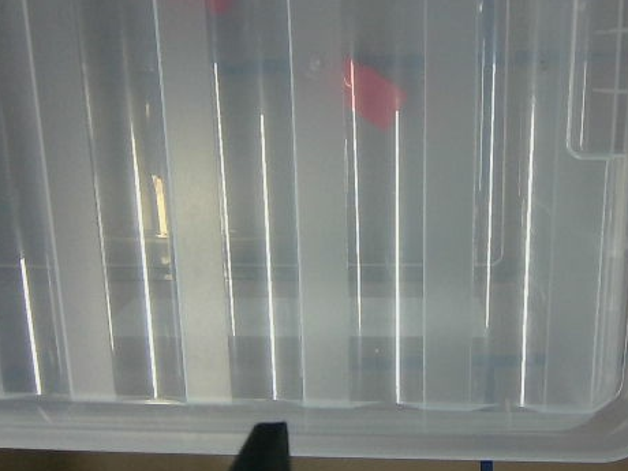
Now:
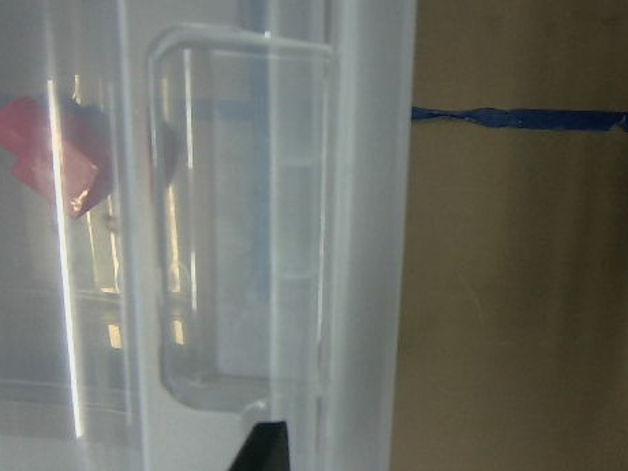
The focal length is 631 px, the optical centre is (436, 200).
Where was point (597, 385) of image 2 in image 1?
out of view
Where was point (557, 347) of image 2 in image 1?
out of view
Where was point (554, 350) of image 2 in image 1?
out of view
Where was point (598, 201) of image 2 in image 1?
out of view
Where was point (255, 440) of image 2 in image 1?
on the gripper
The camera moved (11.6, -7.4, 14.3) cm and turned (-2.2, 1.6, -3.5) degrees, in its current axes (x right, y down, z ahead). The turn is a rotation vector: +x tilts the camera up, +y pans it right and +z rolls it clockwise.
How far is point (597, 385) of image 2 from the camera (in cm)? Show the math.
In image 1: out of view, so can't triangulate
Depth by eye: about 35.3 cm
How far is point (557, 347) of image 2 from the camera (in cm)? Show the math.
In image 1: out of view, so can't triangulate
Depth by eye: about 34.7 cm
